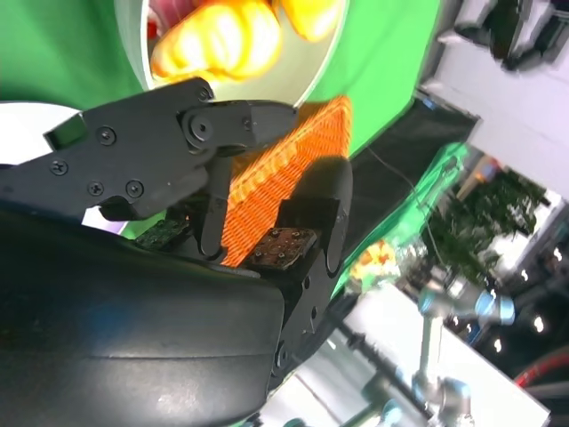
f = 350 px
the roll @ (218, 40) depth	23 centimetres
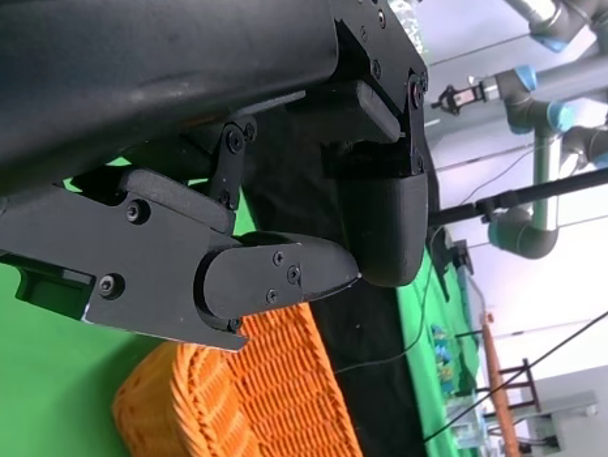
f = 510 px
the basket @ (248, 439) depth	46 centimetres
